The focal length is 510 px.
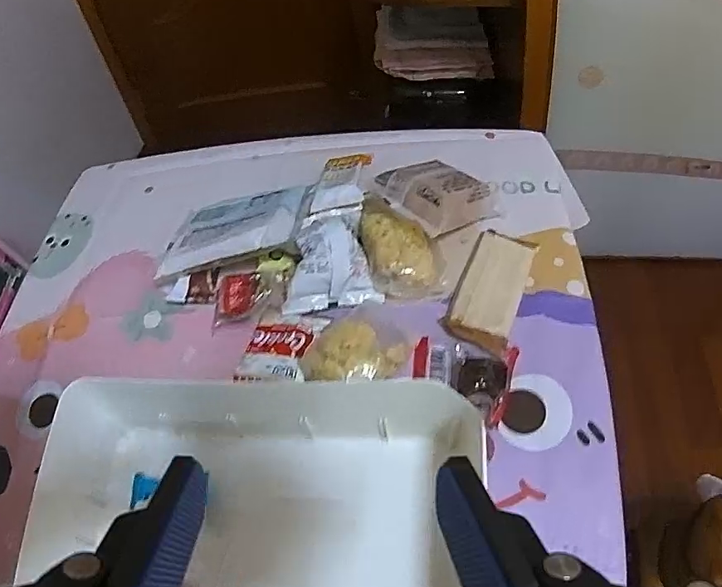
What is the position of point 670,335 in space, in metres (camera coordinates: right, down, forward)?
(0.808, 0.093, 1.144)

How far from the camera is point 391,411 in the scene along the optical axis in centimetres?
35.3

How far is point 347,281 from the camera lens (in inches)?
17.96

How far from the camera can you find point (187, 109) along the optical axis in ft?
5.546

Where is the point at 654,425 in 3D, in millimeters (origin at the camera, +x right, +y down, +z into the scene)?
(690, 289, 1012)

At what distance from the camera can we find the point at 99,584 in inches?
2.65

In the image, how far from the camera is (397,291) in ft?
1.550

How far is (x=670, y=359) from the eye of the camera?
1.104m

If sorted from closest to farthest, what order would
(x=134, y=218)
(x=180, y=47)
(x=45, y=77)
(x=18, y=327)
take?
(x=18, y=327) < (x=134, y=218) < (x=45, y=77) < (x=180, y=47)

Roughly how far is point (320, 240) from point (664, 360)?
1059mm

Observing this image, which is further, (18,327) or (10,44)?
(10,44)

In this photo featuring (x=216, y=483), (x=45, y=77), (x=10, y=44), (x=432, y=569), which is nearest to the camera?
(x=432, y=569)

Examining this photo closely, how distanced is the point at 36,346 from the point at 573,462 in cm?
55.7

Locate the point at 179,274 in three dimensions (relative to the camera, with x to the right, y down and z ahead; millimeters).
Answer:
(-181, -21, 487)

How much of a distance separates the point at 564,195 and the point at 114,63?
5.210ft

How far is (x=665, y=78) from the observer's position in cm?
84.6

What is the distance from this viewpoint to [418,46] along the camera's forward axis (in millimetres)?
1154

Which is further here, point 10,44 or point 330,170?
point 10,44

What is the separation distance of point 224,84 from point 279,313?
1.420m

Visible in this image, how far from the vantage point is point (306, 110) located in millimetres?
1699

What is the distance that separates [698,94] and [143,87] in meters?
1.697

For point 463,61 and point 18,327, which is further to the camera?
point 463,61

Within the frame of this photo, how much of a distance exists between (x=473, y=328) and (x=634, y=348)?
3.047 feet
